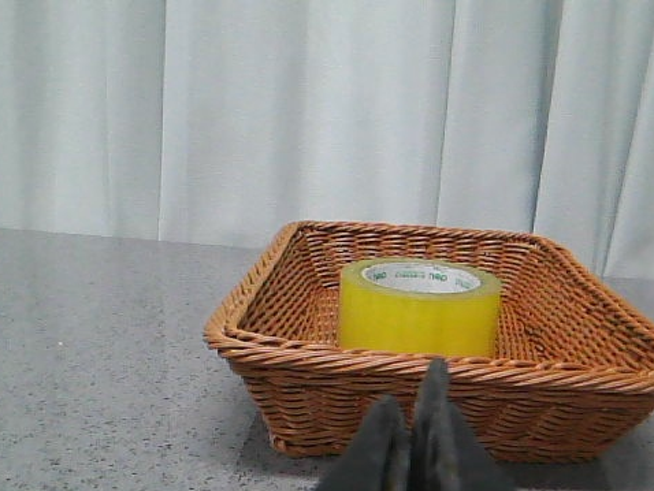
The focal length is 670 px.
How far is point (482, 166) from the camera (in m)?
0.770
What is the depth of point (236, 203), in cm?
77.3
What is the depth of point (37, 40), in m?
0.712
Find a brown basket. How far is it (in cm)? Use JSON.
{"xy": [580, 368], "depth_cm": 31.2}
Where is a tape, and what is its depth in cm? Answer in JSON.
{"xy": [401, 304], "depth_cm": 40.9}
